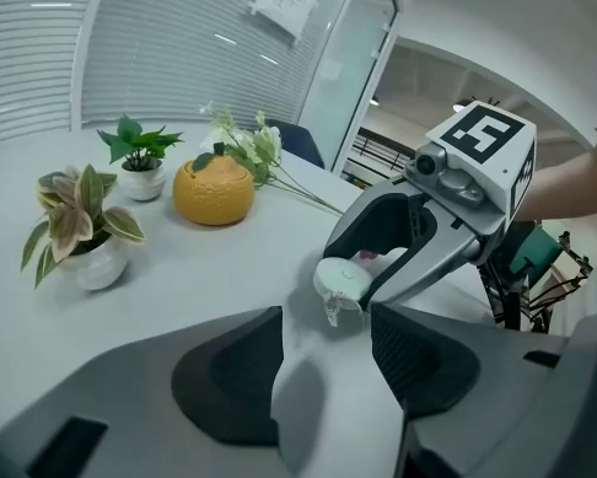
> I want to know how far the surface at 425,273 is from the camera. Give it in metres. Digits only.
0.108
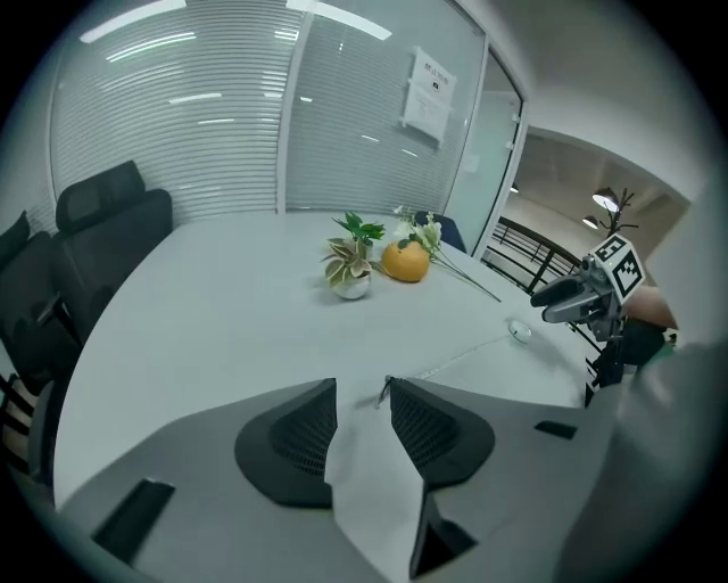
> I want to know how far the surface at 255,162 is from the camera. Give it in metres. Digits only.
0.502
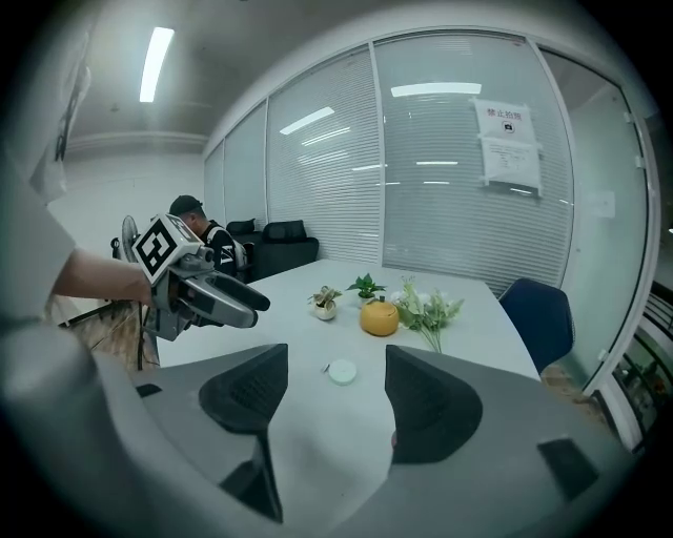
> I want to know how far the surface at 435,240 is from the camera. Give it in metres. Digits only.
0.768
